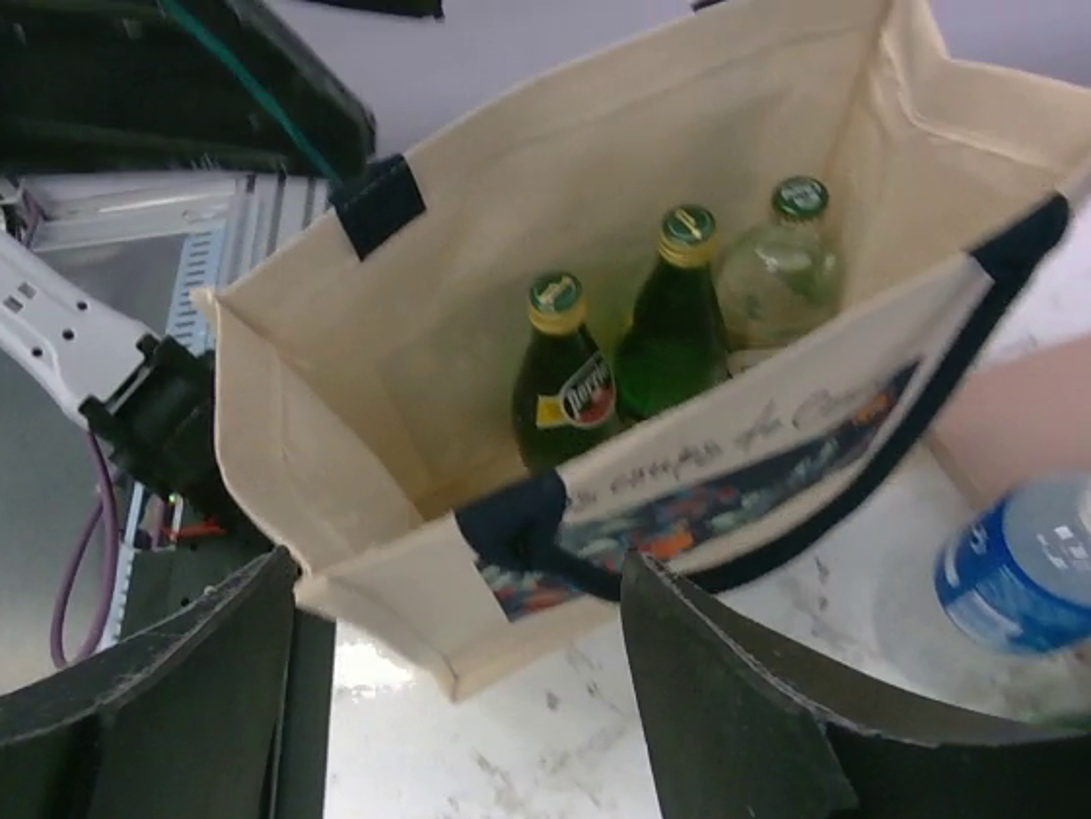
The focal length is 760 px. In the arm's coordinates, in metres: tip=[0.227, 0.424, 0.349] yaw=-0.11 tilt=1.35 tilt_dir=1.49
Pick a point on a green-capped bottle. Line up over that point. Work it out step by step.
Green-capped bottle: pixel (566, 388)
Where the gripper would land: (540, 764)
Gap right in the image: about 0.031 m
Gap up in the image: about 0.169 m
Image right, in the arm's axes = (cos(yaw), sin(yaw)) = (cos(-0.11), sin(-0.11)) = (0.994, -0.110)
Image up, in the arm's axes = (-sin(yaw), cos(yaw)) = (0.110, 0.994)
Move = gap right * image right + gap up * image up = 0.031 * (0.994, -0.110) + 0.169 * (0.110, 0.994) = (0.049, 0.165) m
Goal = tip + move = (0.227, 0.424) + (0.049, 0.165) = (0.276, 0.589) m
Distance to move = sqrt(0.049^2 + 0.165^2) = 0.172 m
Lined up to begin with (within 0.02 m)? 0.172 >= 0.02, so no
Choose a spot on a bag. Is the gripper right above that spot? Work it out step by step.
Bag: pixel (372, 349)
Where the gripper would land: (540, 764)
Gap right in the image: about -0.065 m
Gap up in the image: about 0.177 m
Image right, in the arm's axes = (cos(yaw), sin(yaw)) = (cos(-0.11), sin(-0.11)) = (0.994, -0.110)
Image up, in the arm's axes = (-sin(yaw), cos(yaw)) = (0.110, 0.994)
Move = gap right * image right + gap up * image up = -0.065 * (0.994, -0.110) + 0.177 * (0.110, 0.994) = (-0.045, 0.183) m
Goal = tip + move = (0.227, 0.424) + (-0.045, 0.183) = (0.182, 0.607) m
Distance to move = sqrt((-0.045)^2 + 0.183^2) = 0.188 m
Lined up (within 0.02 m)? 0.188 >= 0.02, so no
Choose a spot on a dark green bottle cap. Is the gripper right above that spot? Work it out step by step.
Dark green bottle cap: pixel (800, 199)
Where the gripper would land: (540, 764)
Gap right in the image: about 0.153 m
Gap up in the image: about 0.241 m
Image right, in the arm's axes = (cos(yaw), sin(yaw)) = (cos(-0.11), sin(-0.11)) = (0.994, -0.110)
Image up, in the arm's axes = (-sin(yaw), cos(yaw)) = (0.110, 0.994)
Move = gap right * image right + gap up * image up = 0.153 * (0.994, -0.110) + 0.241 * (0.110, 0.994) = (0.179, 0.223) m
Goal = tip + move = (0.227, 0.424) + (0.179, 0.223) = (0.406, 0.647) m
Distance to move = sqrt(0.179^2 + 0.223^2) = 0.286 m
Lined up (within 0.02 m)? 0.286 >= 0.02, so no
